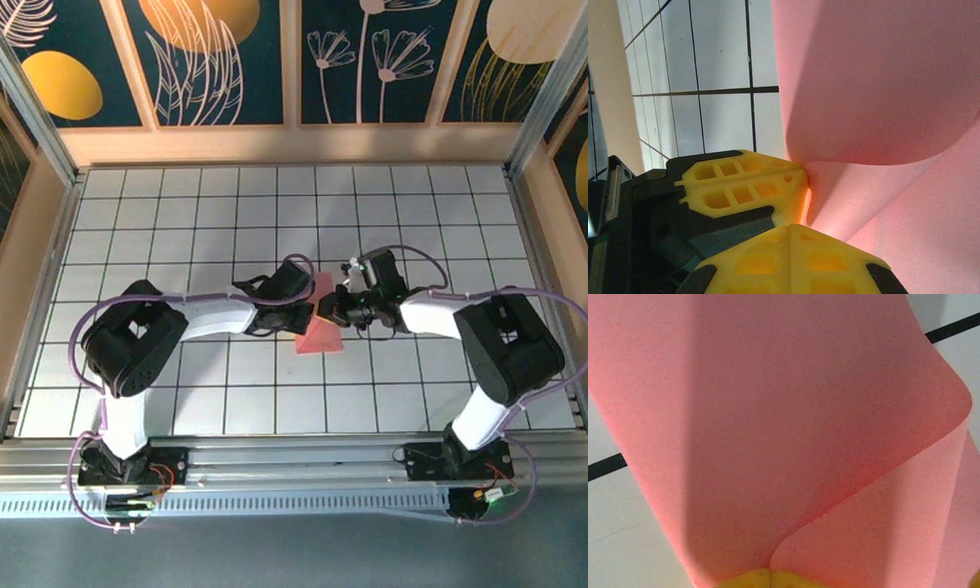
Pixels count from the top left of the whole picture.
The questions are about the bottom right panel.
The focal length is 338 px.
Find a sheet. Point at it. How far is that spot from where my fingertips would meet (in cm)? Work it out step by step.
Where the fingertips would meet: at (767, 587), depth ≈ 9.4 cm
Sheet: at (771, 403), depth ≈ 9.7 cm
Ahead = object depth - fingertip depth = 9.7 - 9.4 = 0.3 cm
Right of the fingertips ≈ 0.1 cm
Down from the fingertips ≈ -5.2 cm
Distance = sqrt(ahead^2 + right^2 + down^2) = sqrt(0.3^2 + 0.1^2 + (-5.2)^2) = 5.2 cm
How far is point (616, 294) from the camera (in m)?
0.090
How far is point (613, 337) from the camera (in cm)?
8.9
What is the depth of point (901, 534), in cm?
10.3
